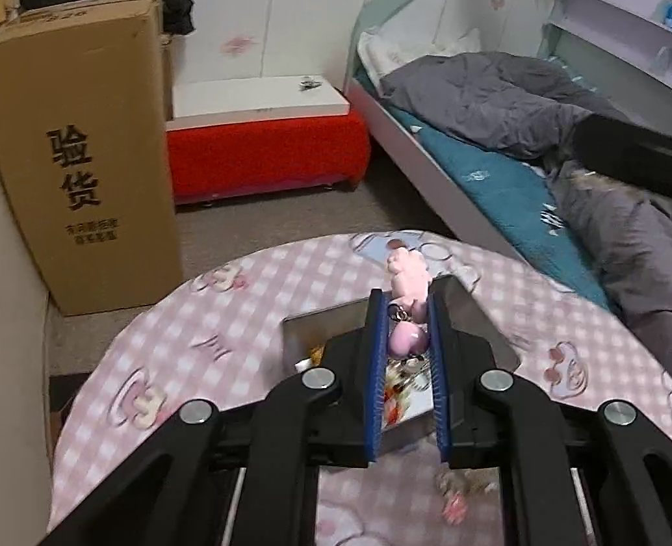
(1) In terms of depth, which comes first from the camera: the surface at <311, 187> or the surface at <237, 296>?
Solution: the surface at <237, 296>
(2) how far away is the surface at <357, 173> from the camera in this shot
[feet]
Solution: 5.1ft
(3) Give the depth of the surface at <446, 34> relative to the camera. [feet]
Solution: 5.1ft
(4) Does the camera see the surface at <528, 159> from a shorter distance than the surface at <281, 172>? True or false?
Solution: true
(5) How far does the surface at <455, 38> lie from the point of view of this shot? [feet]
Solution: 5.2ft
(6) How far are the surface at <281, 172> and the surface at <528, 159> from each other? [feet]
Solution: 2.8ft
